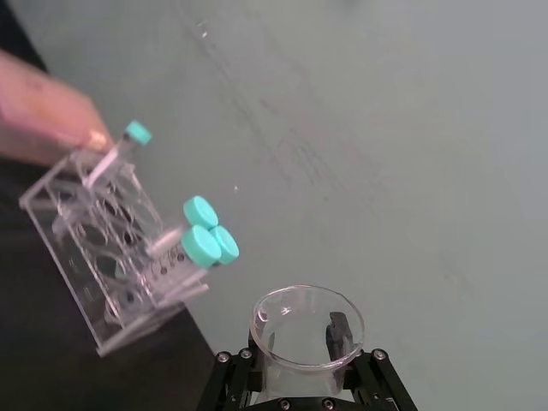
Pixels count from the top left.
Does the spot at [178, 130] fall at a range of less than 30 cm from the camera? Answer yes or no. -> No
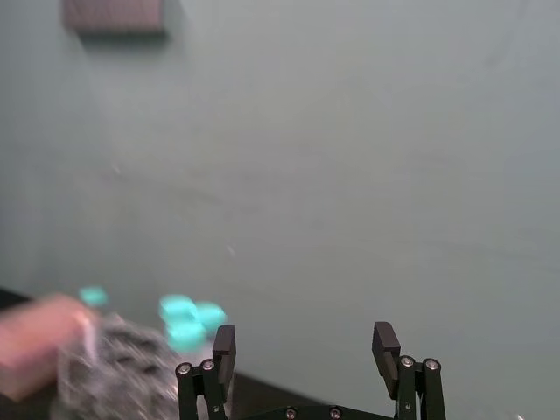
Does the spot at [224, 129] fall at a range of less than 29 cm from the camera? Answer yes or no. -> No
